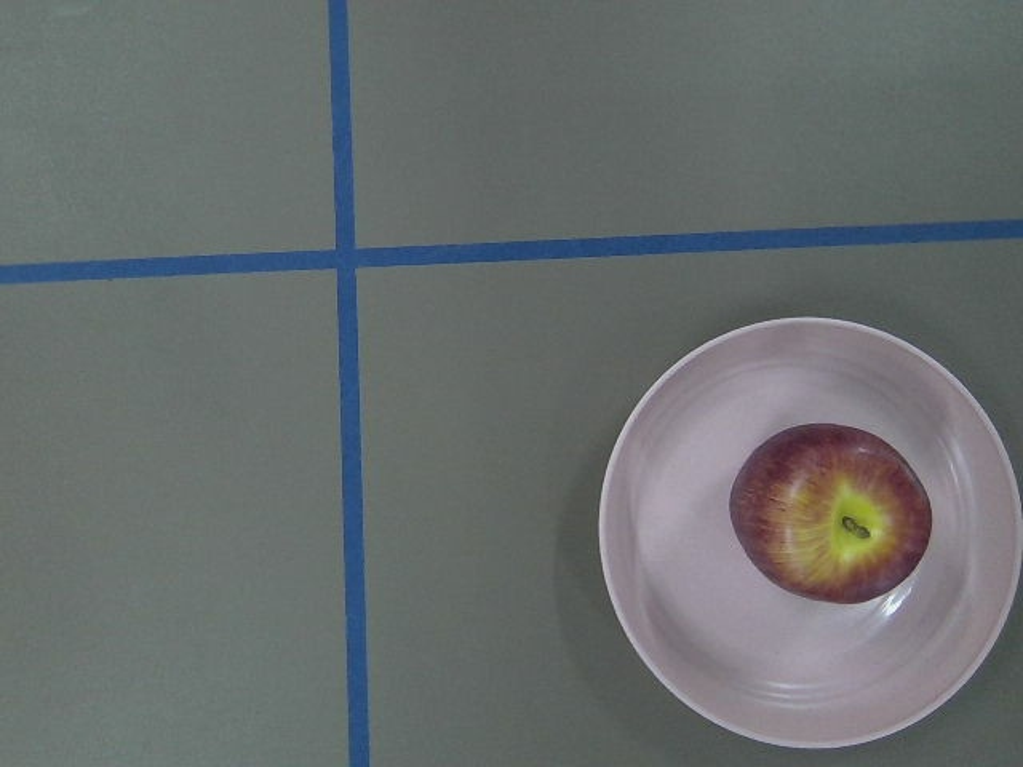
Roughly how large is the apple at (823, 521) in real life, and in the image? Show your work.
Actual span: about 7.5 cm
Opposite edges: (768, 577), (894, 451)
Apparent span = sqrt((894 - 768)^2 + (577 - 451)^2) = 178 px
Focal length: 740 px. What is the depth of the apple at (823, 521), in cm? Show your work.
Distance from the camera = focal length * actual span / apparent span = 740 * 7.5 / 178 = 31.2 cm
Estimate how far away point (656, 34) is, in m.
0.40
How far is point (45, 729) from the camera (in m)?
0.37
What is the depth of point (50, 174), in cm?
39.3
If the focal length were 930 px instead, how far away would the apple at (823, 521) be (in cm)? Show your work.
Distance from the camera = focal length * actual span / apparent span = 930 * 7.5 / 178 = 39.2 cm
